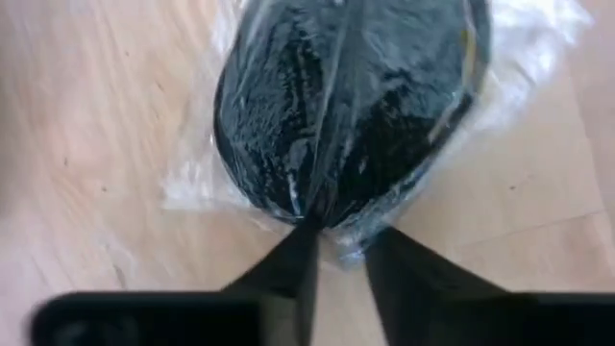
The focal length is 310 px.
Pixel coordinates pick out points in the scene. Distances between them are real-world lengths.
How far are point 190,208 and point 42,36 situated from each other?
80 mm

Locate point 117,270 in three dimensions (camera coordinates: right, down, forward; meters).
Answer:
(-0.073, 0.037, 0.118)

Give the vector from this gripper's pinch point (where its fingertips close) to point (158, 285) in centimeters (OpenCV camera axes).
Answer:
(-6.8, 2.3, 0.8)

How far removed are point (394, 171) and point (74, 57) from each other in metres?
0.116

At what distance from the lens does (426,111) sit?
8.7 cm

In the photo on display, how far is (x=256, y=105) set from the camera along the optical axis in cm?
9.3

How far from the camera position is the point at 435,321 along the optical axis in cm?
5.6

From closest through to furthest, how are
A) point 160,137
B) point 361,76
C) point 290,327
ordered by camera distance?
point 290,327
point 361,76
point 160,137

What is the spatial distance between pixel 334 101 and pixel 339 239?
0.136 ft

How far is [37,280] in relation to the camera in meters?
0.124

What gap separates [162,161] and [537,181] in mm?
122

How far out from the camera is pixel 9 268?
4.94 inches

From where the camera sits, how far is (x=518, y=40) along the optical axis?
88 mm

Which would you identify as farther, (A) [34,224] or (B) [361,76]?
(A) [34,224]

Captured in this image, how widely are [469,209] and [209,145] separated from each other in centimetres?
8.7

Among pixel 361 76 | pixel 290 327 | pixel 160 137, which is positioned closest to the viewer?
pixel 290 327

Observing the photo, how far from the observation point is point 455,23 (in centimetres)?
8.4

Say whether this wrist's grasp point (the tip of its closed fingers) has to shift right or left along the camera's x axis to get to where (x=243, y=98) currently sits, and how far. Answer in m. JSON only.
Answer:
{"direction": "left", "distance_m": 0.030}

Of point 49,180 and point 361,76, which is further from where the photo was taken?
point 49,180

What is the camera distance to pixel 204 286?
0.374 feet

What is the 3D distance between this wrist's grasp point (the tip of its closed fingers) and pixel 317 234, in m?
0.021

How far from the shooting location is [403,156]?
89mm

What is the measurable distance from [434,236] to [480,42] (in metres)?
0.059

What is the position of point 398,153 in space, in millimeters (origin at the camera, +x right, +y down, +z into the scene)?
(26, -6, 89)

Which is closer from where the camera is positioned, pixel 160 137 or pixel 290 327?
pixel 290 327

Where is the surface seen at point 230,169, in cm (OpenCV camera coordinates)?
(-2.5, -0.2, 10.0)

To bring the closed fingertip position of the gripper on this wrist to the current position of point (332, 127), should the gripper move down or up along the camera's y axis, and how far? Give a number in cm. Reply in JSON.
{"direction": "up", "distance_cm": 3.2}
